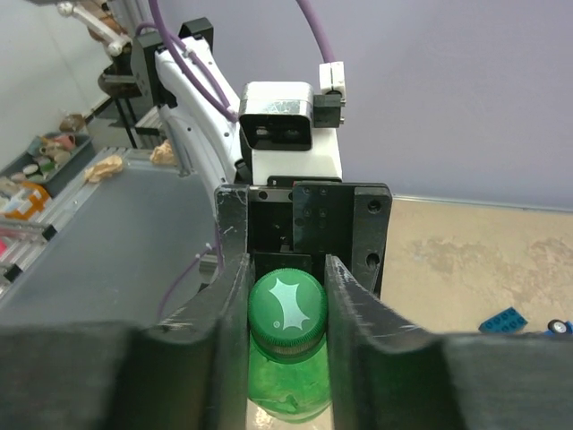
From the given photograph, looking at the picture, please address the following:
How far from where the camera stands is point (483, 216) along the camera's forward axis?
720 mm

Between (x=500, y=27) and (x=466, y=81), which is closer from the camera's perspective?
(x=500, y=27)

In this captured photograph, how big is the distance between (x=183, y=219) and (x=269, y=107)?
625 mm

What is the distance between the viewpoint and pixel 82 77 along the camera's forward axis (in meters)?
2.67

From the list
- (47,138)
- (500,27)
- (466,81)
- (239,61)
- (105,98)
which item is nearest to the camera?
(500,27)

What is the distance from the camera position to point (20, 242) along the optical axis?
76.3 centimetres

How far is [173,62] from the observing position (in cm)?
39.4

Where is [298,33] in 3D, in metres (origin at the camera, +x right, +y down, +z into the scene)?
(0.009, -0.333, 0.623)

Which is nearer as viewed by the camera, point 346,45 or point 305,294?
point 305,294

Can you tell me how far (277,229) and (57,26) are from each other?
3.03 meters

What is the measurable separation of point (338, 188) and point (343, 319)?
0.15 meters

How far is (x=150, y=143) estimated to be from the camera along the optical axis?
1.21m

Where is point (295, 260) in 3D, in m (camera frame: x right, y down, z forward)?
(0.002, 0.027, 0.240)

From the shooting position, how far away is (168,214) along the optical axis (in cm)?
78.5

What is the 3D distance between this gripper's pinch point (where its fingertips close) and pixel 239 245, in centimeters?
7.6

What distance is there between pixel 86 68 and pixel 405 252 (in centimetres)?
298.2

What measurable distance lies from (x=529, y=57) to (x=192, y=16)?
58.9 centimetres

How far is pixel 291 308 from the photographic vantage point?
10.5 cm

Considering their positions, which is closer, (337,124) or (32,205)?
(337,124)

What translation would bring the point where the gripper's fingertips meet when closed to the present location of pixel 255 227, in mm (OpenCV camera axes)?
(-25, -13, 98)

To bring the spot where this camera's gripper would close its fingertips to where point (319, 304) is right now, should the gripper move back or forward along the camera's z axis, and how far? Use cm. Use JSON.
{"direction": "back", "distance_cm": 5.8}

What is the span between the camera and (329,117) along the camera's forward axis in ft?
0.69

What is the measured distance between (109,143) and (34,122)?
47.1 cm

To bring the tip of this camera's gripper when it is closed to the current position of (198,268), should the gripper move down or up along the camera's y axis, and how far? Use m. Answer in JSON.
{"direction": "down", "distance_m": 0.073}

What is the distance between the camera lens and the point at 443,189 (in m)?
0.80

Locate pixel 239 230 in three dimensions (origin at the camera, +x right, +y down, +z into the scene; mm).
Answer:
(-33, 6, 218)

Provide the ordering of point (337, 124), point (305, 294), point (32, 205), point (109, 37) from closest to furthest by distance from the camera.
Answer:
point (305, 294)
point (337, 124)
point (109, 37)
point (32, 205)
